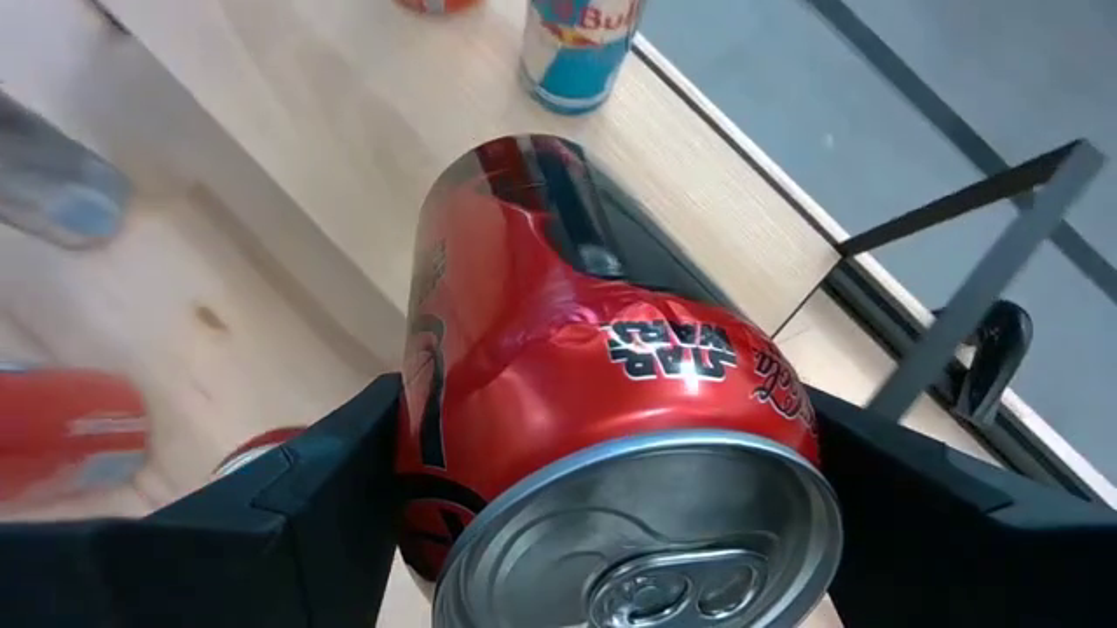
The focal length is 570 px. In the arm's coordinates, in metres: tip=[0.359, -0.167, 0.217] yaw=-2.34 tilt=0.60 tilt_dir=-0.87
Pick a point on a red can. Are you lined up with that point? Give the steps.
Red can: pixel (622, 505)
Going straight down, the gripper lands at: (609, 406)
Offset right in the image ≈ -0.006 m (as if seen from straight overhead; perspective puts the point's pixel right of the landing spot)
Offset up in the image ≈ -0.014 m
Image right, in the arm's axes = (cos(yaw), sin(yaw)) = (cos(-2.34), sin(-2.34)) = (-0.696, -0.718)
Image up, in the arm's axes = (-sin(yaw), cos(yaw)) = (0.718, -0.696)
Move = offset right · image right + offset up · image up = -0.006 · (-0.696, -0.718) + (-0.014) · (0.718, -0.696) = (-0.006, 0.014) m
Target = tip + move = (0.359, -0.167) + (-0.006, 0.014) = (0.353, -0.153) m
Length of the move = √((-0.006)² + 0.014²) = 0.015 m
Lined up (within 0.02 m)? 0.015 < 0.02, so yes
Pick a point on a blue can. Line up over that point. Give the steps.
Blue can: pixel (580, 32)
Going straight down, the gripper lands at: (609, 406)
Offset right in the image ≈ 0.005 m (as if seen from straight overhead; perspective puts the point's pixel left of the landing spot)
Offset up in the image ≈ 0.164 m
Image right, in the arm's axes = (cos(yaw), sin(yaw)) = (cos(-2.34), sin(-2.34)) = (-0.696, -0.718)
Image up, in the arm's axes = (-sin(yaw), cos(yaw)) = (0.718, -0.696)
Move = offset right · image right + offset up · image up = 0.005 · (-0.696, -0.718) + 0.164 · (0.718, -0.696) = (0.114, -0.118) m
Target = tip + move = (0.359, -0.167) + (0.114, -0.118) = (0.473, -0.285) m
Length of the move = √(0.114² + (-0.118)²) = 0.164 m
Lined up to begin with (within 0.02 m)? 0.164 ≥ 0.02, so no
